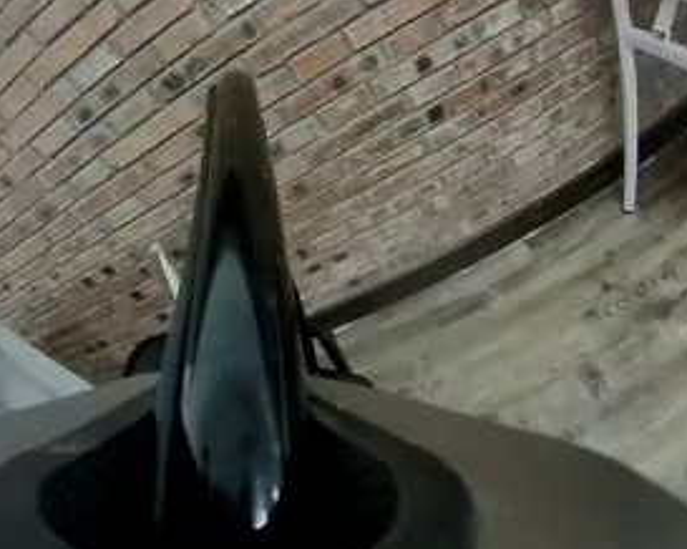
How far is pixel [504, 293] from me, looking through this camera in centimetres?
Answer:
100.9 centimetres.
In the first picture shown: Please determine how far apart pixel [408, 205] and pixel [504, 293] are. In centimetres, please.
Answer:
34.7 centimetres.
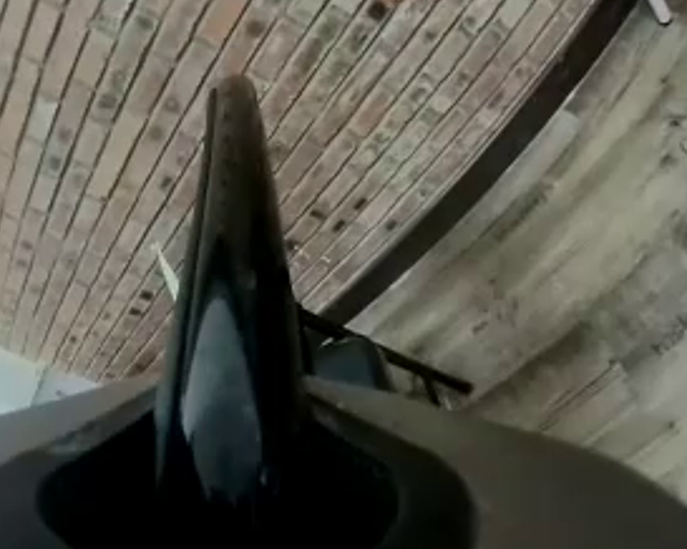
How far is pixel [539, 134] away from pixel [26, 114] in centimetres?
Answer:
111.7 centimetres.
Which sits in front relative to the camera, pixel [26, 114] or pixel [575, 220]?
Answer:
Pixel [26, 114].
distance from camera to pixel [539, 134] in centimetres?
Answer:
83.4 centimetres.
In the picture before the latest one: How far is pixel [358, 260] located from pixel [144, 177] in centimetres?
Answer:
56.7 centimetres.
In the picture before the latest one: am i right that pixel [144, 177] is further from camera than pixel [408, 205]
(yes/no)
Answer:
No.
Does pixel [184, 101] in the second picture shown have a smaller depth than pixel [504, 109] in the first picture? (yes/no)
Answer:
Yes.
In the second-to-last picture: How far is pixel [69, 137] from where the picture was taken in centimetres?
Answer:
59.0 centimetres.
